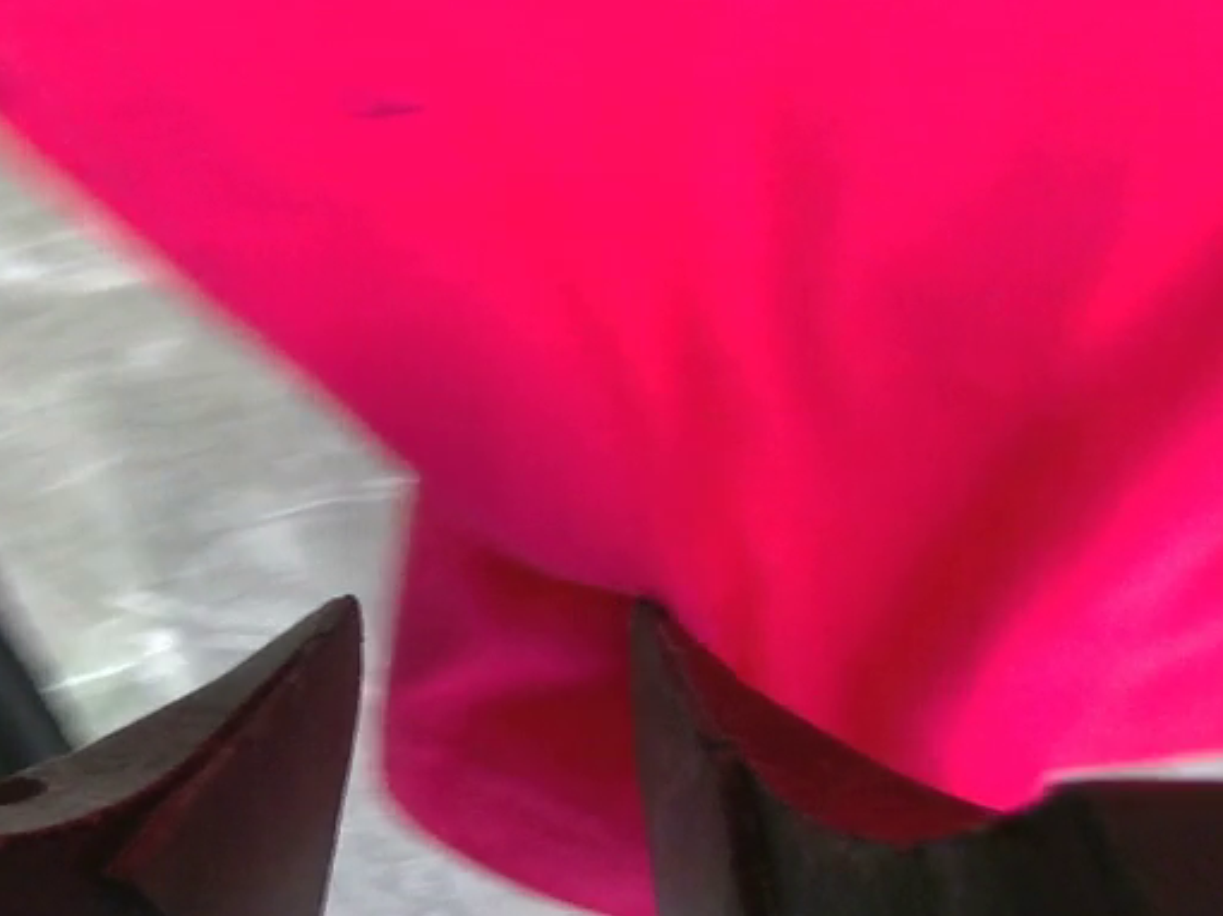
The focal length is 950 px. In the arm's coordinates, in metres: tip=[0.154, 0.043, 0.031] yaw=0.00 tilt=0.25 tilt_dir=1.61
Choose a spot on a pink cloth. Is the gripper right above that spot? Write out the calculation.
Pink cloth: pixel (790, 286)
Where the gripper would land: (497, 539)
Error right in the picture ≈ 0.044 m
Error up in the picture ≈ 0.047 m
Picture right, in the arm's axes = (cos(yaw), sin(yaw)) = (cos(0.00), sin(0.00)) = (1.000, 0.000)
Picture up, in the arm's axes = (-sin(yaw), cos(yaw)) = (0.000, 1.000)
Move = error right · picture right + error up · picture up = 0.044 · (1.000, 0.000) + 0.047 · (0.000, 1.000) = (0.044, 0.047) m
New position = tip + move = (0.154, 0.043) + (0.044, 0.047) = (0.198, 0.090) m
Length of the move = √(0.044² + 0.047²) = 0.064 m
Lined up (within 0.02 m)? 0.064 ≥ 0.02, so no
